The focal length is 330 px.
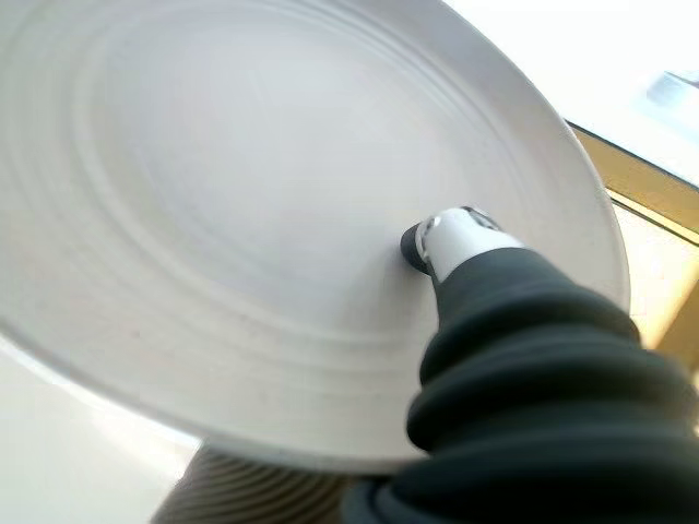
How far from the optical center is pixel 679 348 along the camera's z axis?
1.556ft

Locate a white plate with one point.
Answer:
[274,209]
